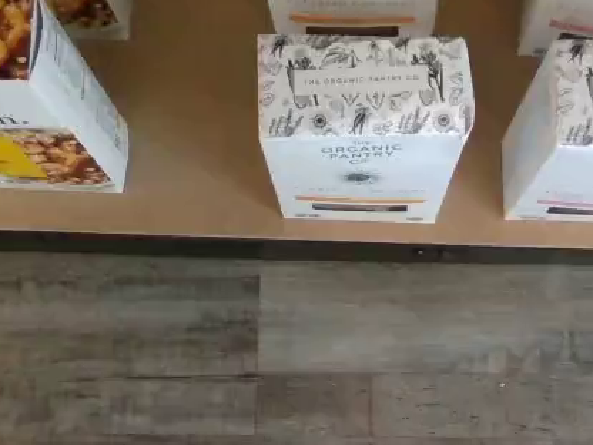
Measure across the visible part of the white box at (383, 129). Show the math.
Actual size ≈ 12.1 cm
Edges: (259, 127), (469, 131)
Size in pixels = √((469 − 259)² + (131 − 127)²) = 210 px
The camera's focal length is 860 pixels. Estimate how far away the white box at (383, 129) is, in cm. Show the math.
Distance from the camera = focal length × actual size ÷ size in pixels = 860 × 12.1 ÷ 210 = 49.6 cm
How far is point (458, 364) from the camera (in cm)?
72.4
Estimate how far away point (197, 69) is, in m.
0.695
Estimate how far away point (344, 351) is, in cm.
72.8
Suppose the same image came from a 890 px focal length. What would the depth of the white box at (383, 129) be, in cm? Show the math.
Distance from the camera = focal length × actual size ÷ size in pixels = 890 × 12.1 ÷ 210 = 51.3 cm
